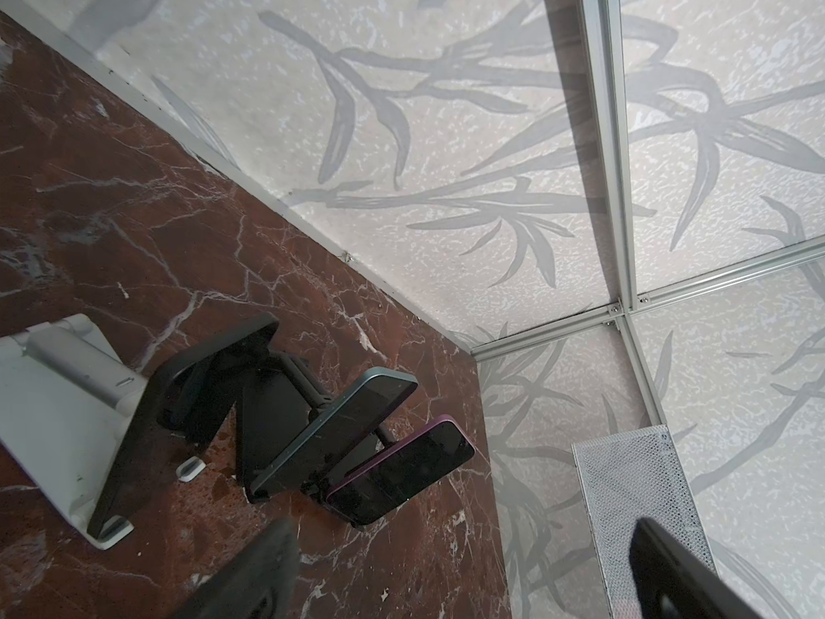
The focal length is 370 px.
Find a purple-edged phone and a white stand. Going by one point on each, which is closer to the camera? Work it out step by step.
Purple-edged phone: at (424, 456), depth ≈ 37.4 cm
White stand: at (46, 383), depth ≈ 20.6 cm
Depths: 20.6 < 37.4
Closer to the camera: white stand
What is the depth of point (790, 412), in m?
0.687
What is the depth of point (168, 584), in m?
0.249
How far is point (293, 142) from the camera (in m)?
0.414
